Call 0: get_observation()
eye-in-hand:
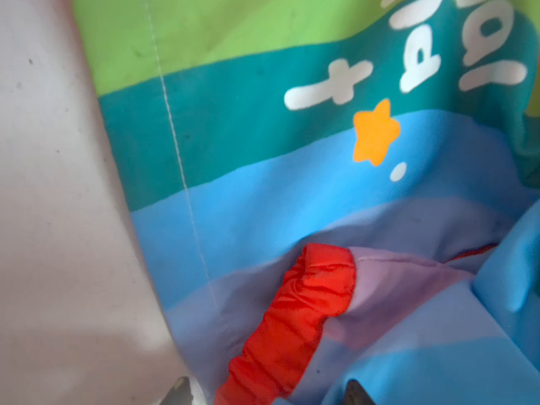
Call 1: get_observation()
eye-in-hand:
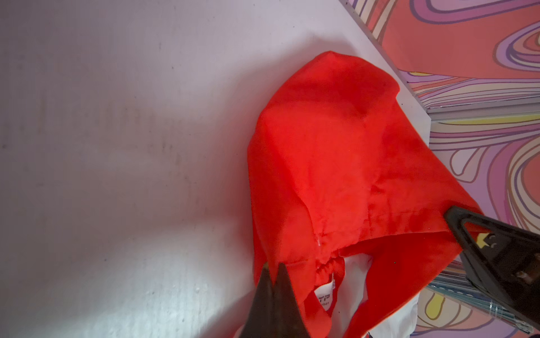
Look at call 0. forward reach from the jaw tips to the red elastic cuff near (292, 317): 2 centimetres
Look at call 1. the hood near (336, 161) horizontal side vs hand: right
